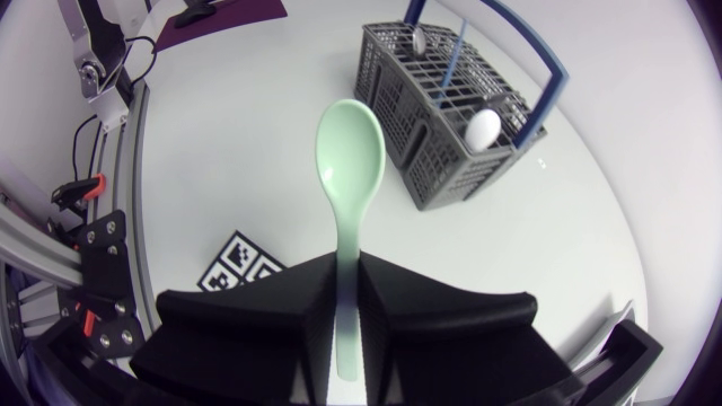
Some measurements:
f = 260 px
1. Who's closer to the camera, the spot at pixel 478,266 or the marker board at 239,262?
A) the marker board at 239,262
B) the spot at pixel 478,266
A
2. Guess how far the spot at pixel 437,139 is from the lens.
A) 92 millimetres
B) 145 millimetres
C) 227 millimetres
C
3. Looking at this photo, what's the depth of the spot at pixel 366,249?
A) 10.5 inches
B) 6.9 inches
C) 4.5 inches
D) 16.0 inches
A
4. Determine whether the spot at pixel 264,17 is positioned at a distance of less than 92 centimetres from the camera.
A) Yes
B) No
A
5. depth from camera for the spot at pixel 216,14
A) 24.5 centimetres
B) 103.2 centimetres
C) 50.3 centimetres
C
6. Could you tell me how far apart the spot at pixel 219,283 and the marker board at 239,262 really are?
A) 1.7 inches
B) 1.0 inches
B
